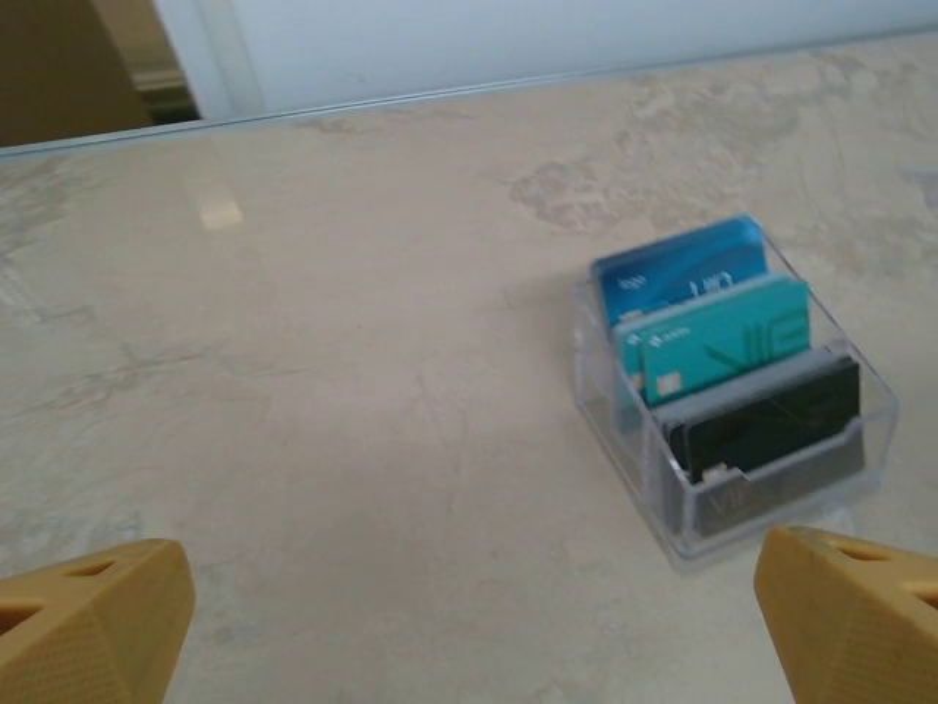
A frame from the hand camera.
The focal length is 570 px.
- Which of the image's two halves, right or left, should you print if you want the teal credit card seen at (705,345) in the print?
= right
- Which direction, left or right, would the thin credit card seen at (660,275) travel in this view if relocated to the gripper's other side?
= left
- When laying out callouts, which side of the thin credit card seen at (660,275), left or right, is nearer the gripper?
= left
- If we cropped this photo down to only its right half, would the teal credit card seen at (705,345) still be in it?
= yes
